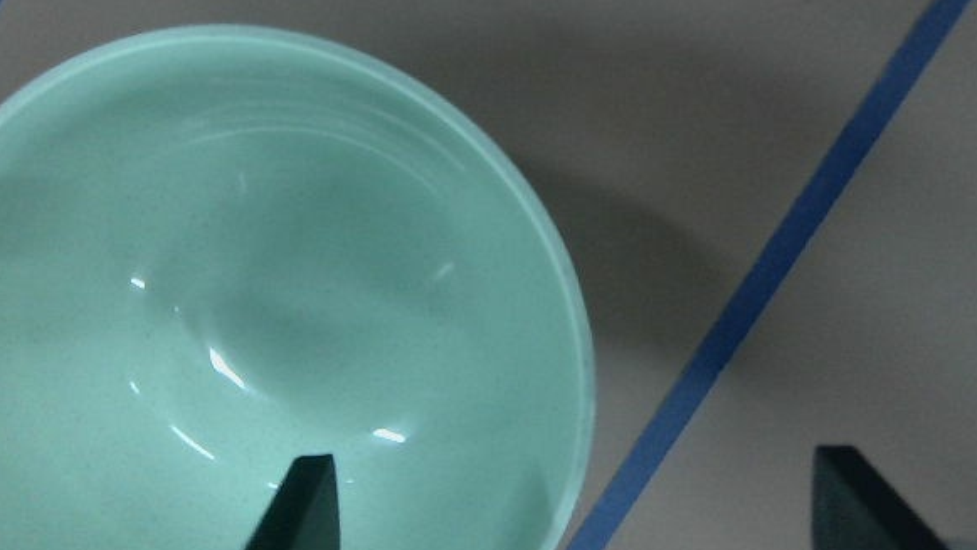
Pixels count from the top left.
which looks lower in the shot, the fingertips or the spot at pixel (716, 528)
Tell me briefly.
In the shot, the spot at pixel (716, 528) appears lower than the fingertips.
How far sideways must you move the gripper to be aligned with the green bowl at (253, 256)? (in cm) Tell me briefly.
8.3 cm to the left, roughly.
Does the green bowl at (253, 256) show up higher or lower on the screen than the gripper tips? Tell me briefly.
The green bowl at (253, 256) is higher in the photo.
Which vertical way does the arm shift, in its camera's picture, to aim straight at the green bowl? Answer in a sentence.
Move the hand up.
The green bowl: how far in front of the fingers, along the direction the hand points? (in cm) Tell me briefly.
Roughly 5.8 cm.
